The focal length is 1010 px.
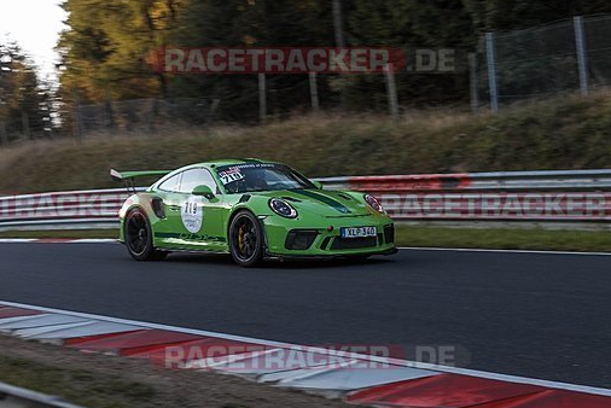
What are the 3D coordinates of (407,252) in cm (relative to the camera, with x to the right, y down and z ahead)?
(129, 62, 1284)

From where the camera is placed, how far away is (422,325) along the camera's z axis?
7.26 metres

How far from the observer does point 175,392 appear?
18.0 ft

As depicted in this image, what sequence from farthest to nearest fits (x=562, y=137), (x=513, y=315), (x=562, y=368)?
(x=562, y=137) → (x=513, y=315) → (x=562, y=368)

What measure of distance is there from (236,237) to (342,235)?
4.59 feet

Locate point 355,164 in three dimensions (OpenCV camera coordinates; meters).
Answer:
(1.09, -0.85, 22.13)

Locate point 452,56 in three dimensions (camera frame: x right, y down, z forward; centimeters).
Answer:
(389, -391, 2700)

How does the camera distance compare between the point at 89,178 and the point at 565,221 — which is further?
the point at 89,178

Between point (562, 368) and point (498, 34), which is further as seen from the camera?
point (498, 34)

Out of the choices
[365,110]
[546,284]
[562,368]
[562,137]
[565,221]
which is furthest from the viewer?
[365,110]

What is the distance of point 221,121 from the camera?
3114 cm

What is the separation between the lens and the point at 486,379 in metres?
5.55

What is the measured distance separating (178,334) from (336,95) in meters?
25.0

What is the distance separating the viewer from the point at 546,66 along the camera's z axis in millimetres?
19569

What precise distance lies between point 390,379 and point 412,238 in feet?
30.4

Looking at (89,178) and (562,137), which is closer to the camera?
(562,137)

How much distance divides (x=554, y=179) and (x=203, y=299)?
25.3ft

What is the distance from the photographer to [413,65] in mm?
27733

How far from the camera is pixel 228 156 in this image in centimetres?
2660

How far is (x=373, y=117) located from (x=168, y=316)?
16.3 m

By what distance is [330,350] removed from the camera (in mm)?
6489

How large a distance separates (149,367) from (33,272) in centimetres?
614

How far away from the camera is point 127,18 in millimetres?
36820
